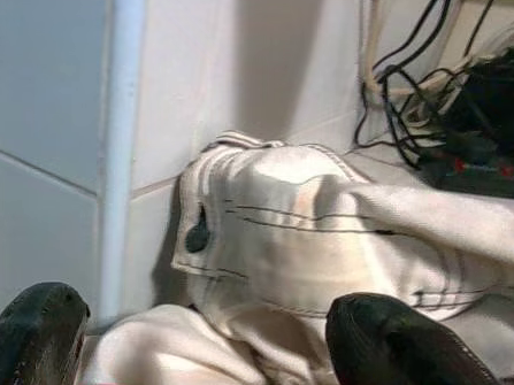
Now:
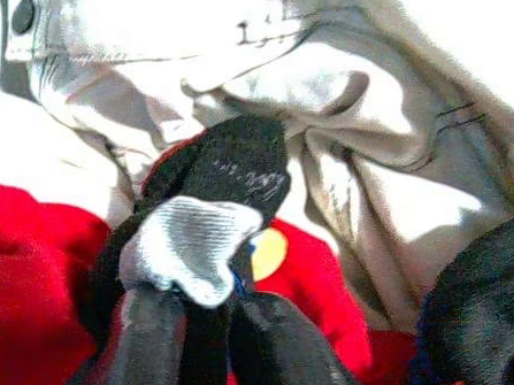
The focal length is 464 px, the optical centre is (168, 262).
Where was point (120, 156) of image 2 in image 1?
[269, 369]
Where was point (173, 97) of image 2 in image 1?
hidden
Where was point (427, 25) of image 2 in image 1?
out of view
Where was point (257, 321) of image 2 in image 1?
on the gripper
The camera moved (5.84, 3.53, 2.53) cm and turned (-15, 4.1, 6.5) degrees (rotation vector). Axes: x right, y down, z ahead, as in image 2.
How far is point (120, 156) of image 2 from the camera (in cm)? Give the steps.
In image 1: (269, 369)
Lens distortion: small
Without the rotation = (269, 369) rotated by (15, -4.1, -6.5) degrees = (237, 236)
Parallax in x = 237 - 120 = 117 px
Pixels from centre = 237 - 168 = 69 px
Depth = (focal length * move right - pixels from centre * move ahead) / parallax = (464 * 5.84 - 69 * 2.53) / 117 = (2709.76 - 174.57) / 117 = 2535.19 / 117 = 21.7 cm
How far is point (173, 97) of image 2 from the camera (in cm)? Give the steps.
In image 1: hidden, so can't triangulate
Estimated depth ~ 17.4 cm
